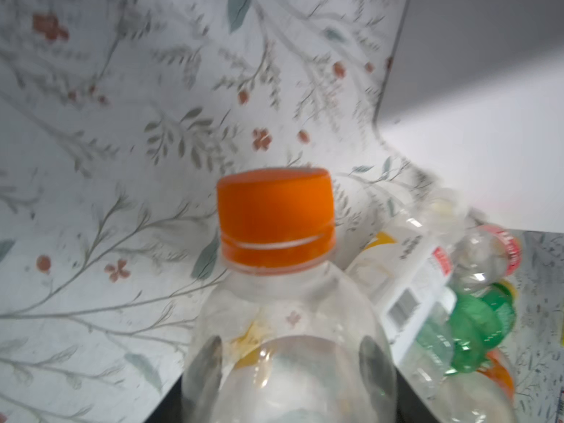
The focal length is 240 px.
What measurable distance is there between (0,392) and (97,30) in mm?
185

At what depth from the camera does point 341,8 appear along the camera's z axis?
0.748 feet

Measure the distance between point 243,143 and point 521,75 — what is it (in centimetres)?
17.9

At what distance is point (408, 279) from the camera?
17.4 cm

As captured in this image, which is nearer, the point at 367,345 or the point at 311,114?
the point at 367,345

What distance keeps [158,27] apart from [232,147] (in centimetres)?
8.1

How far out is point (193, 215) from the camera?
16.7 cm

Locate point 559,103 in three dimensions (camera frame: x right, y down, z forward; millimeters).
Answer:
(169, -61, 143)

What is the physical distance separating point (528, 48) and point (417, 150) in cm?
10.6

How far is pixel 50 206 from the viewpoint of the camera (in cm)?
13.4

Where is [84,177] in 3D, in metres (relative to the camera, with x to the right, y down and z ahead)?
(-0.111, -0.018, 0.141)

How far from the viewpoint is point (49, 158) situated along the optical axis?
0.134m

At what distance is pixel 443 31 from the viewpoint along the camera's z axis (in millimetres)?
207

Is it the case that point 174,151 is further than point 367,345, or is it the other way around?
point 174,151

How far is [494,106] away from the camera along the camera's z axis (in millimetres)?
163

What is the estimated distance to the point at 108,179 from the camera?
14.6cm

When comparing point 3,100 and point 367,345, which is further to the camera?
point 3,100
